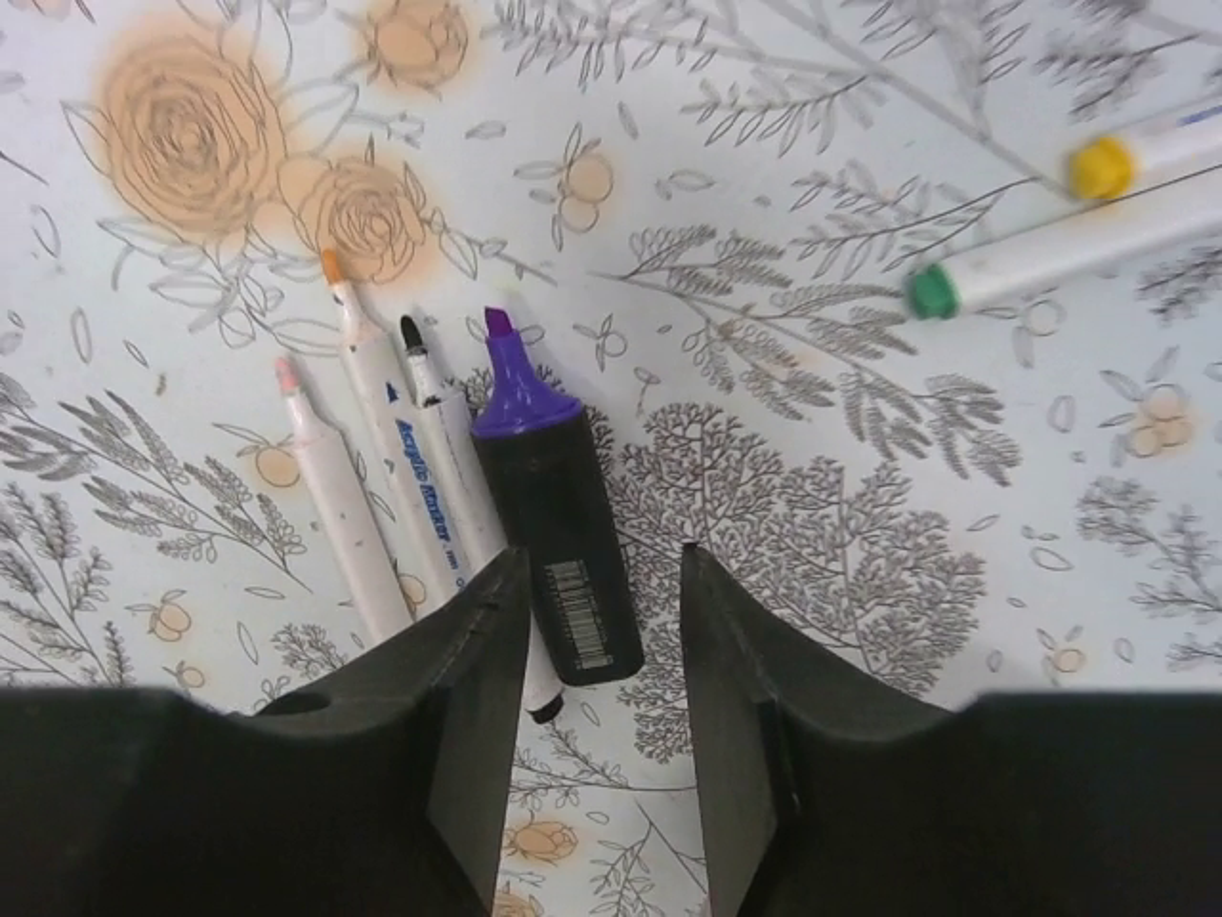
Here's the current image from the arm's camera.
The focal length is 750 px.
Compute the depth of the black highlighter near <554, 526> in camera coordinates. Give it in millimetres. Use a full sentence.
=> Looking through the camera, the black highlighter near <554, 526> is about 176 mm away.
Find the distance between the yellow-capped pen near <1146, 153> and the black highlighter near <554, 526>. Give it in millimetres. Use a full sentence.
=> distance from the yellow-capped pen near <1146, 153> to the black highlighter near <554, 526> is roughly 144 mm
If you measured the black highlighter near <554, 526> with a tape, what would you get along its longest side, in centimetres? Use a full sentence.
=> The overall length of the black highlighter near <554, 526> works out to 10 cm.
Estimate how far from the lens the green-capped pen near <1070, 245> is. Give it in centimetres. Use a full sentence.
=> Seen from the camera, the green-capped pen near <1070, 245> lies at a depth of 15 cm.
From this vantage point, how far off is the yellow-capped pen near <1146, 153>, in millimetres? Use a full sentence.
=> The estimated depth of the yellow-capped pen near <1146, 153> from the camera is 146 mm.
